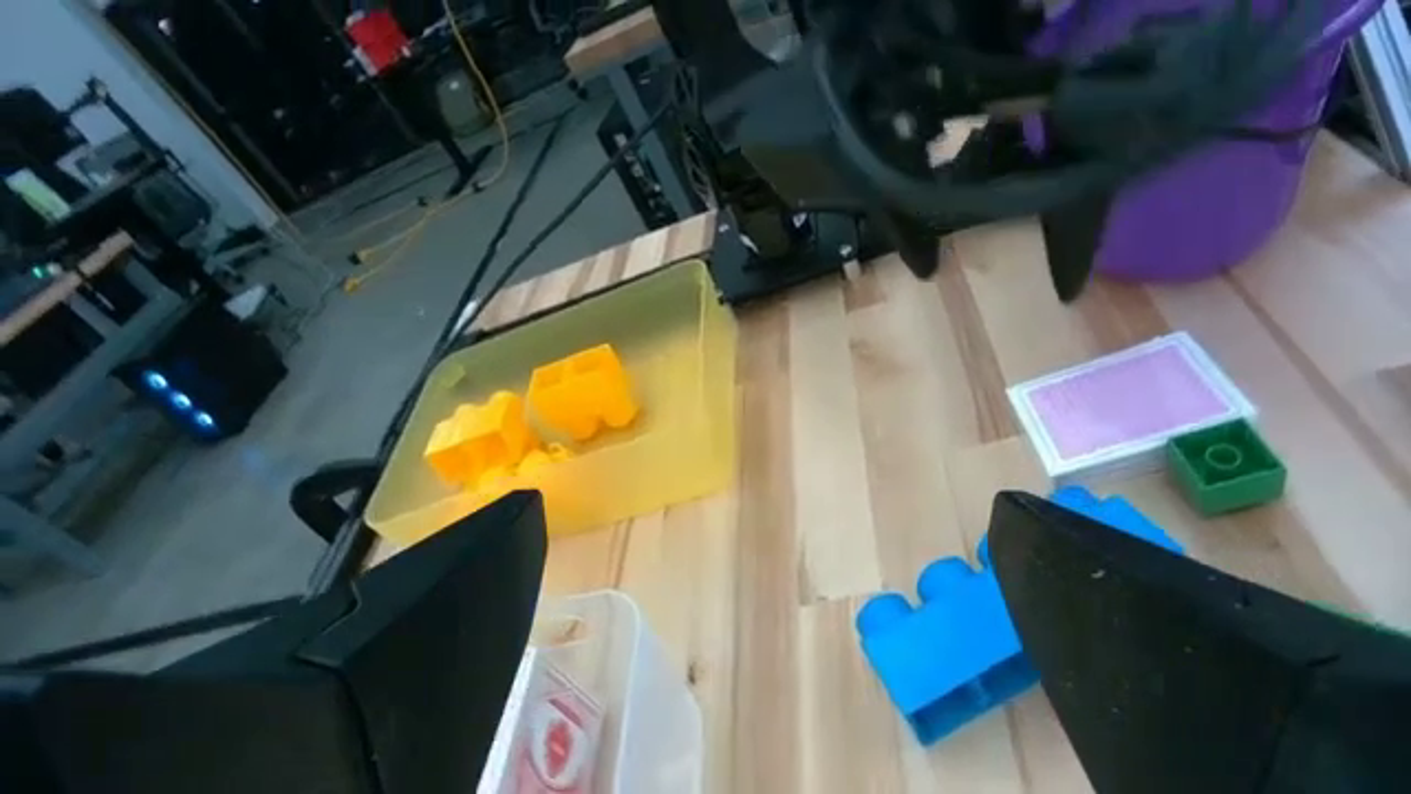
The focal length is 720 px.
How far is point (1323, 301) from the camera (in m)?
0.362
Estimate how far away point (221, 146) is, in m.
4.597
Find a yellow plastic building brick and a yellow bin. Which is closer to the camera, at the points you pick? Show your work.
Yellow plastic building brick: at (580, 387), depth ≈ 51.3 cm
Yellow bin: at (653, 464), depth ≈ 43.3 cm
Depths: 43.3 < 51.3
Answer: yellow bin
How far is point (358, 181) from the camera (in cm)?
515.9
